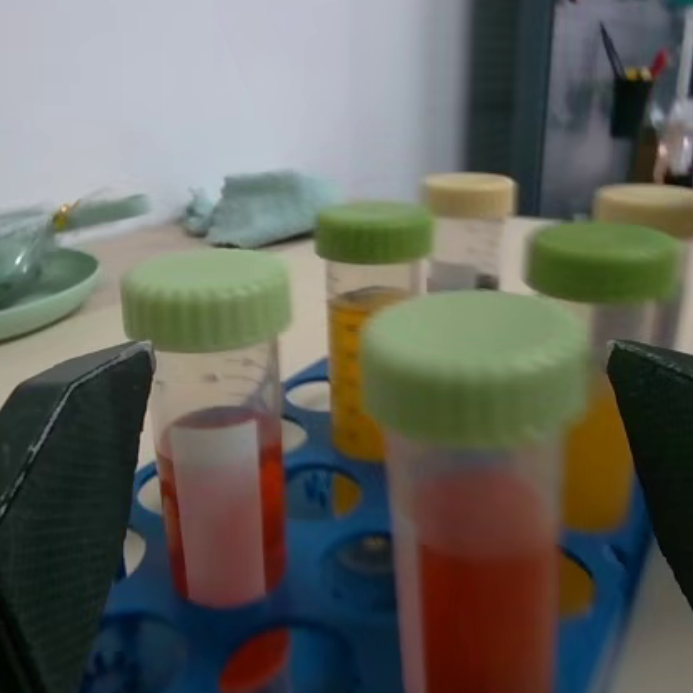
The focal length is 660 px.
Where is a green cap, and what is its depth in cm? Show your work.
Position in the image: (480, 370)
Edges: (362, 369), (587, 369)
Size in pixels = 587 - 362 = 225 px
Real size ≈ 3.4 cm
Depth = focal length × real size / size in pixels = 660 × 3.4 / 225 = 10.0 cm
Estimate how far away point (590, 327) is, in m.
0.154
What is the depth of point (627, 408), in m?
0.095
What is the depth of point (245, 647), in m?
0.138
